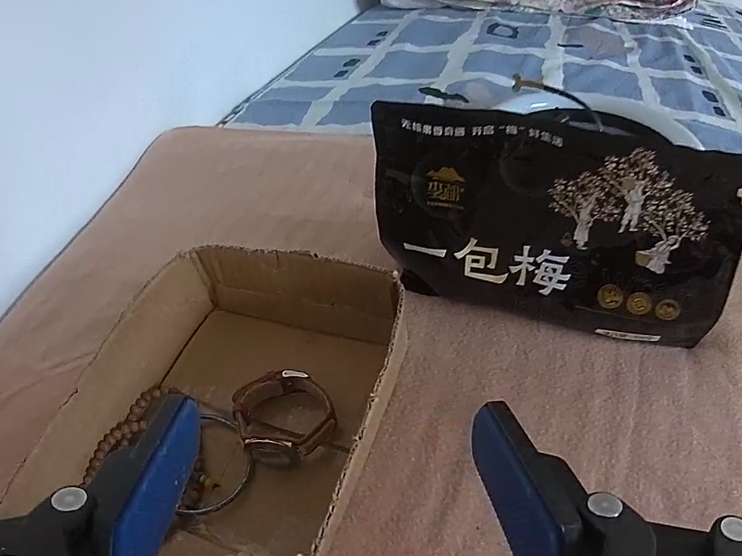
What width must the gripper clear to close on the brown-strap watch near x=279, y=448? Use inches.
2.3 in.

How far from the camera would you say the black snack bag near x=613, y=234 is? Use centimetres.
25.2 cm.

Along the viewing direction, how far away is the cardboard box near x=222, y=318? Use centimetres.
36.6 cm.

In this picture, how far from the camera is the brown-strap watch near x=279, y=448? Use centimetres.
26.8 cm.

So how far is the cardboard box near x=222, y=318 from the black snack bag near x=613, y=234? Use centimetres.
27.7 cm.

